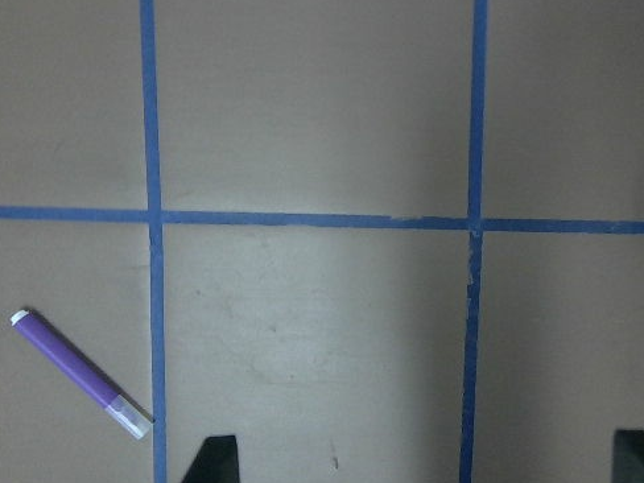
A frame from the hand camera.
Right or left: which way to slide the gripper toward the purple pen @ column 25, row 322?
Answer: Left
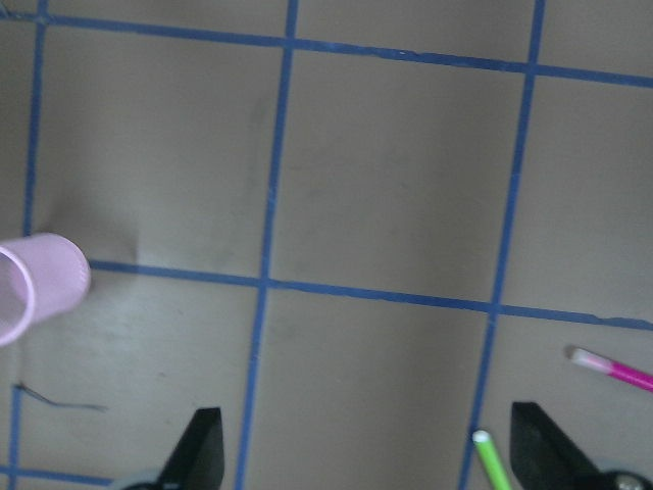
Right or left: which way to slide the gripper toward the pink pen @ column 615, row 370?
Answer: Right
